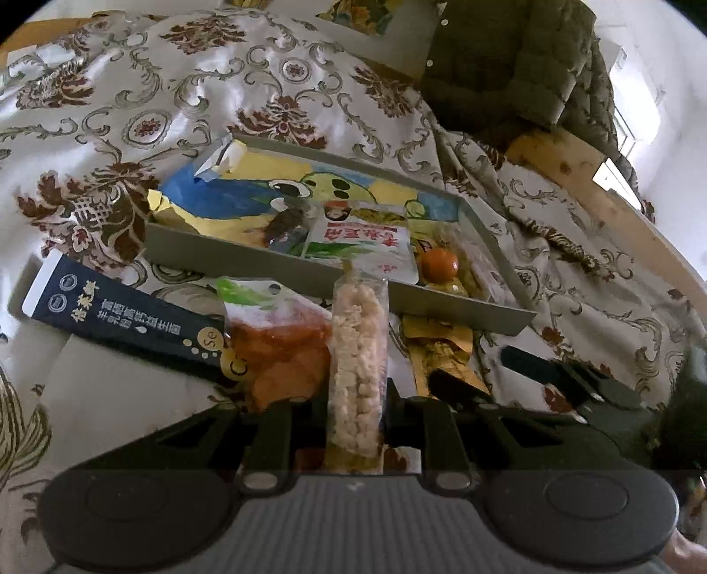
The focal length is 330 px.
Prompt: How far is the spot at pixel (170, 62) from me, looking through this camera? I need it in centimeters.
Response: 33.7

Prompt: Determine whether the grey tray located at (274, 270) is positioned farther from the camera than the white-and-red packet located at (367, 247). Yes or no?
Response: No

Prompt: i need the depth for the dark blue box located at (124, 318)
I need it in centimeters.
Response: 14.6

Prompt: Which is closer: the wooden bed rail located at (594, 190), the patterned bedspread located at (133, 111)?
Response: patterned bedspread

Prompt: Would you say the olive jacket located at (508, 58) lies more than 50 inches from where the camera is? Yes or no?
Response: No

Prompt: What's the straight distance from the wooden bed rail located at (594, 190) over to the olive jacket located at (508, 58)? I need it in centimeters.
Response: 38.8

